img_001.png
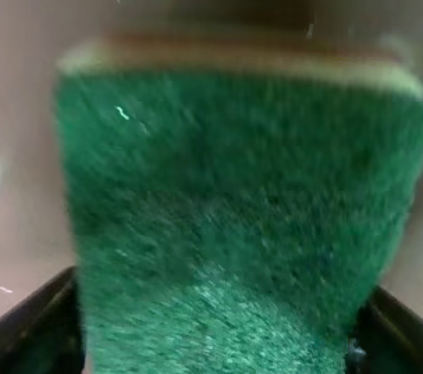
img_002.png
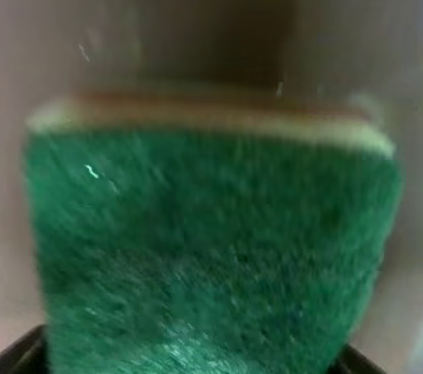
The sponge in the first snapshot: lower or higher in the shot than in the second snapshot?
Higher.

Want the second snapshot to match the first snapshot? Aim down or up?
Down.

